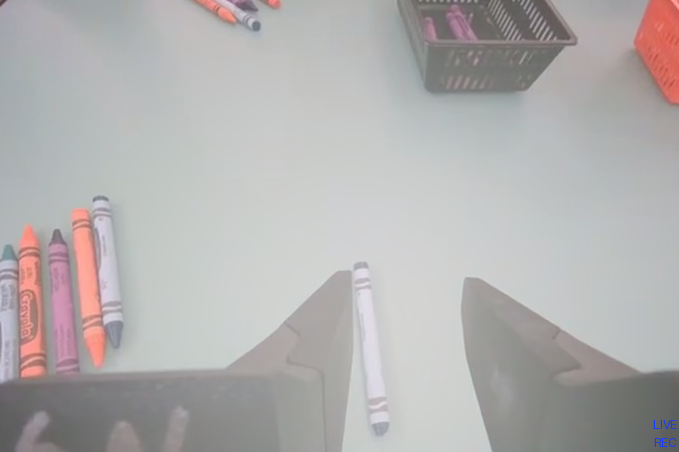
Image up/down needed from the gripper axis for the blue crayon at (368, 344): Down.
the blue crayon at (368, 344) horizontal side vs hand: Left.
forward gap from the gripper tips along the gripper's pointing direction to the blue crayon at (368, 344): 6 centimeters.
